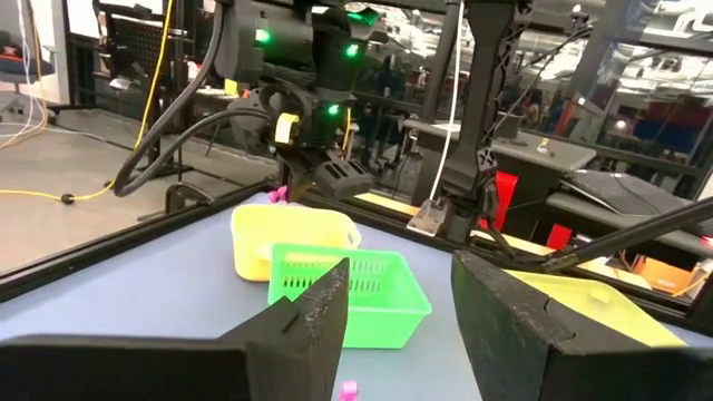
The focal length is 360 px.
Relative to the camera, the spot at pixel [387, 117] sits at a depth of 3300 millimeters.
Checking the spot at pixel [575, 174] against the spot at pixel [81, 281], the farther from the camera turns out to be the spot at pixel [575, 174].
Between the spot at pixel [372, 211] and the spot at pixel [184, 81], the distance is 1967 millimeters.
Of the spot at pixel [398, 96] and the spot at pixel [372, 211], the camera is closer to the spot at pixel [372, 211].
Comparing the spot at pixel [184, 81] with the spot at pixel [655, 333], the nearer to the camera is the spot at pixel [655, 333].
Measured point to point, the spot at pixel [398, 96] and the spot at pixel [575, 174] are 2489 millimeters apart.
